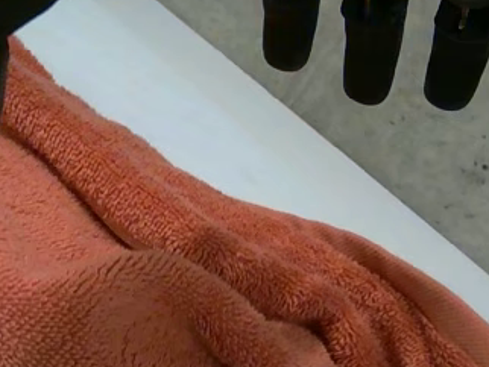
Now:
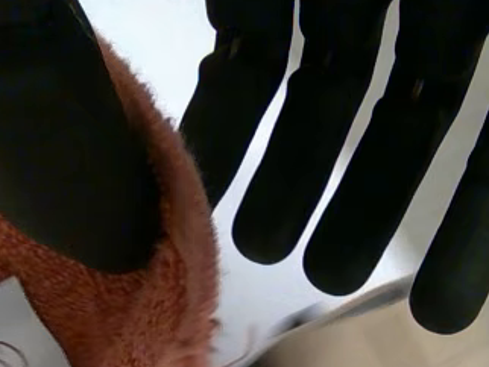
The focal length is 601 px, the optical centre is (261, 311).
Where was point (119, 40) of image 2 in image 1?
[294, 204]
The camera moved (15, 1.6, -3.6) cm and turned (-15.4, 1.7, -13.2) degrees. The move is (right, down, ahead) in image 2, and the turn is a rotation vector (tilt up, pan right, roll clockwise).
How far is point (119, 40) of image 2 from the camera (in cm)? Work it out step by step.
In image 1: (294, 204)
Lens distortion: small
Corrected for the turn = (294, 204) rotated by (15.4, -1.7, 13.2) degrees = (324, 36)
Shift in x = 324 - 119 = 205 px
Pixels from centre = 324 - 261 = 63 px
Depth = (focal length · move right - pixels from centre · move ahead) / shift = (601 · 15 - 63 · (-3.6)) / 205 = (9015 - (-226.8)) / 205 = 9241.8 / 205 = 45.1 cm
